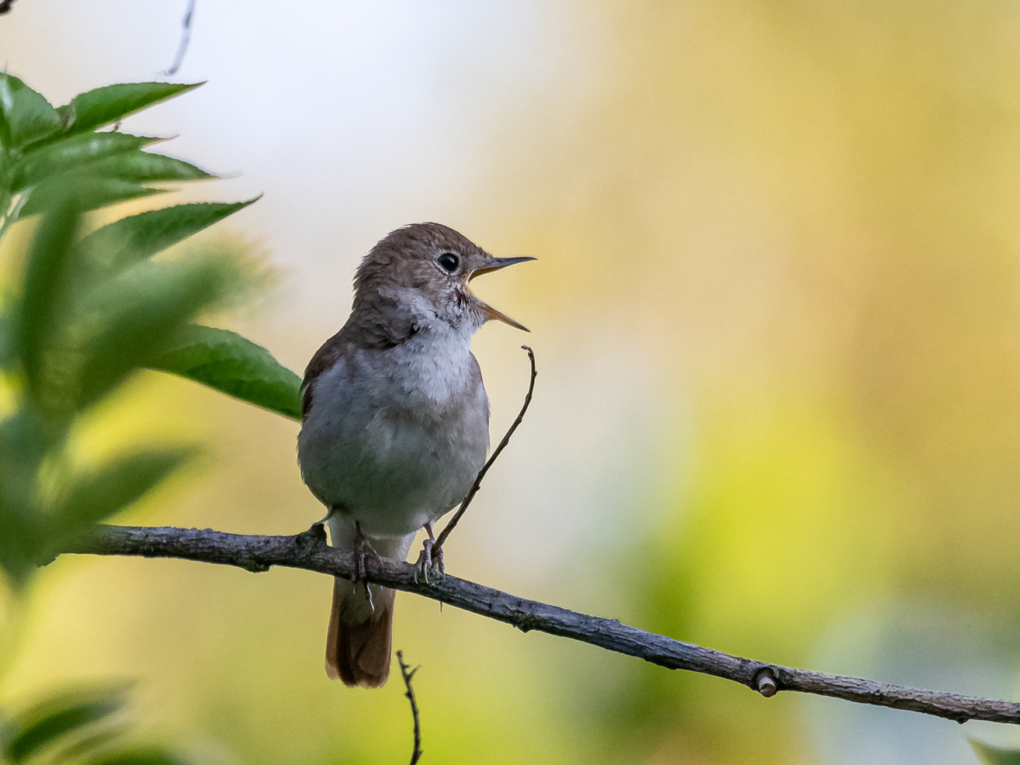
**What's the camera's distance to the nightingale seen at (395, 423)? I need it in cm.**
around 47.3 cm

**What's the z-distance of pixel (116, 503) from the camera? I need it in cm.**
around 20.3 cm

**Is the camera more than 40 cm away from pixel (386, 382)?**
yes

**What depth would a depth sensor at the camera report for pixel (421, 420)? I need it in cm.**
around 47.5 cm

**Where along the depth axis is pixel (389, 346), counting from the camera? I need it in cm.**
around 49.3 cm

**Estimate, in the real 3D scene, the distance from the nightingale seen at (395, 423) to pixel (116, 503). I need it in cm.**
around 27.2 cm

